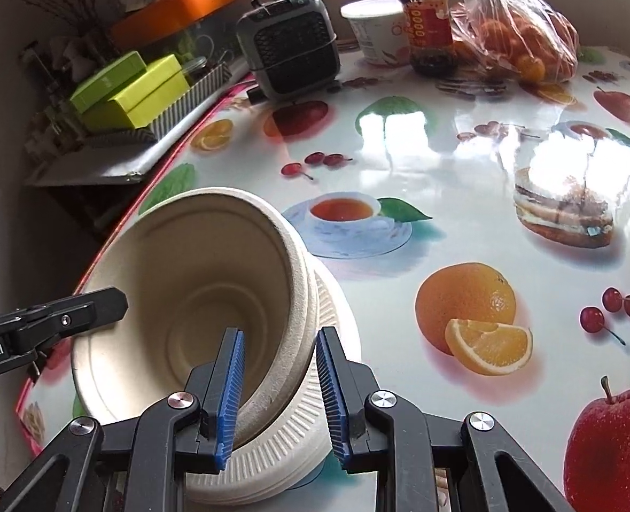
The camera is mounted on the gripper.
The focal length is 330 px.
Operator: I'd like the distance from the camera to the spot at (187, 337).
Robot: Roughly 175 mm
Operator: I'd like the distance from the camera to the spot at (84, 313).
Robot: Roughly 126 mm
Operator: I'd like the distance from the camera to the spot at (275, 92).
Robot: Roughly 390 mm
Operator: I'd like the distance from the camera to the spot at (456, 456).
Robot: Roughly 67 mm
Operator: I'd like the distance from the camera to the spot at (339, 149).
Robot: Roughly 310 mm
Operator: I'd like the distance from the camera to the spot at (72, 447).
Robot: Roughly 50 mm
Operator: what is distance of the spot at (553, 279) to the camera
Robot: Roughly 174 mm
